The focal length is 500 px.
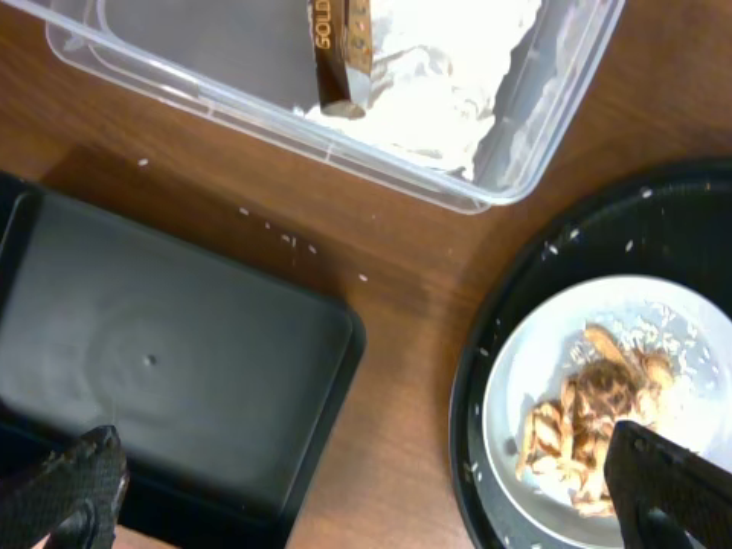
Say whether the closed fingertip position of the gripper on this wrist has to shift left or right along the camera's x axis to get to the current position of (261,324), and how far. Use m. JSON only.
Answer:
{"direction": "left", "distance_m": 0.073}

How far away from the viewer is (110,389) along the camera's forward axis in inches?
13.85

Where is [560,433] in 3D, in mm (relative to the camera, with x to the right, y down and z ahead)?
(132, 108, 334)

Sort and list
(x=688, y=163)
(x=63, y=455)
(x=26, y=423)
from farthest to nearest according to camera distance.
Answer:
(x=26, y=423) → (x=688, y=163) → (x=63, y=455)

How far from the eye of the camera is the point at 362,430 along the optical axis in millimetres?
353

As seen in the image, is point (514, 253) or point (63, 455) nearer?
point (63, 455)

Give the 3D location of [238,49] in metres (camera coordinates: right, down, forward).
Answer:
(-0.087, -0.154, 0.339)

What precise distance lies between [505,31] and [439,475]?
30.8 cm

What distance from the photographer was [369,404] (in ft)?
1.154

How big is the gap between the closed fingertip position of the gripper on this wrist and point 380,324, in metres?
0.254

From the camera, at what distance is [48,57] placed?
34.3cm

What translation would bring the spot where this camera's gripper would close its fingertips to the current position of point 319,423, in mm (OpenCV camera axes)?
(-33, 71, 254)

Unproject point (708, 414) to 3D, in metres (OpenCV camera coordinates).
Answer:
(0.237, 0.097, 0.338)

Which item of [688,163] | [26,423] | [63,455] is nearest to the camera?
[63,455]

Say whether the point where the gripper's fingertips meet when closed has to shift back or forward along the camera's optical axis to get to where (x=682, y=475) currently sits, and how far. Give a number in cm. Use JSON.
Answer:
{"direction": "back", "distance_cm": 2.3}

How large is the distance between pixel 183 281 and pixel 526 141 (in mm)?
252

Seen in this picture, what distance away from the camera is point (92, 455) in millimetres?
85

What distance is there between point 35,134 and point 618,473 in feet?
1.315

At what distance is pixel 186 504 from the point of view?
0.351 m

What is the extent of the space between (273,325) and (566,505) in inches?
9.52

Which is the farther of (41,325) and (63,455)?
(41,325)

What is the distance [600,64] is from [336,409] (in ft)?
0.977

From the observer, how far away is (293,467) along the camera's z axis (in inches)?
13.88

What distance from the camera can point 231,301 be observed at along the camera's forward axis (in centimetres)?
34.6

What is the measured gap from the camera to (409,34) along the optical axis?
31.7 centimetres

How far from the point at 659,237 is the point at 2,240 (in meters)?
0.458
